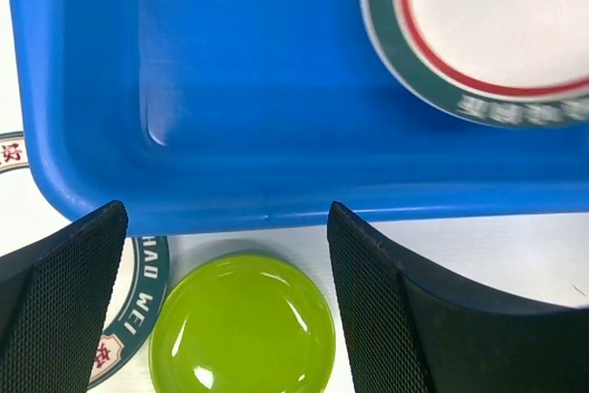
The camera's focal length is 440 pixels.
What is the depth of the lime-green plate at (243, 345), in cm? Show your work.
Physical size: about 15.0 cm
Edge pixels: (151, 339), (334, 339)
Size in pixels = 334 - 151 = 183 px
Depth = focal length * physical size / size in pixels = 440 * 15.0 / 183 = 36.1 cm
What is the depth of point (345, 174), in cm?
37.0
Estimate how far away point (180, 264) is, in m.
0.352
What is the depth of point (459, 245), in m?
0.394
